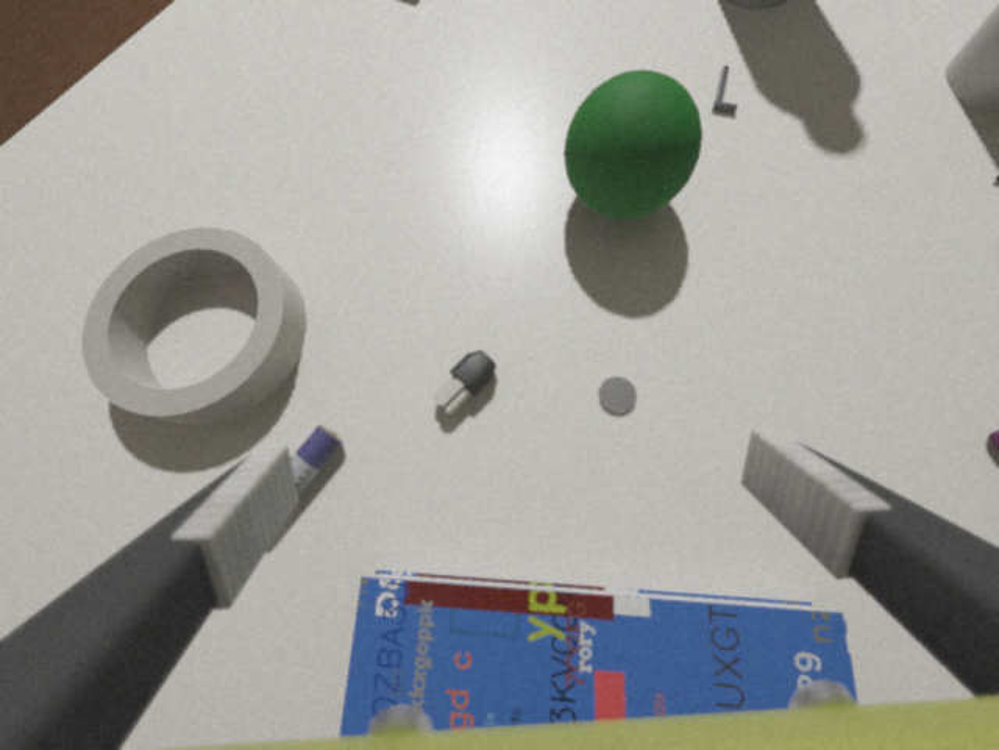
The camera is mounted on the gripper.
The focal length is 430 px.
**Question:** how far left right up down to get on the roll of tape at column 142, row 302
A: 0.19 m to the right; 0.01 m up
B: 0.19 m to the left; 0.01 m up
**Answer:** B: 0.19 m to the left; 0.01 m up

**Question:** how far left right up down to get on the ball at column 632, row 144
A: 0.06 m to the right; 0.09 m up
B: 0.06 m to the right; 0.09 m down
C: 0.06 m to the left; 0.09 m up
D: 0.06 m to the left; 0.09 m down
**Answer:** A: 0.06 m to the right; 0.09 m up

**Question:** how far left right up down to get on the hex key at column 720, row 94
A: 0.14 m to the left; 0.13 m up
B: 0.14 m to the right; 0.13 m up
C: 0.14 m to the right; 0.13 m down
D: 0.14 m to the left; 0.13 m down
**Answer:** B: 0.14 m to the right; 0.13 m up

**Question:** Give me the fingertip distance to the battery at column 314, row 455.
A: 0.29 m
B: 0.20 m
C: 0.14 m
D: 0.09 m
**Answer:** C: 0.14 m

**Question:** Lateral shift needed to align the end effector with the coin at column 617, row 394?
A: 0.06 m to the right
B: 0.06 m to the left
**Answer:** A: 0.06 m to the right

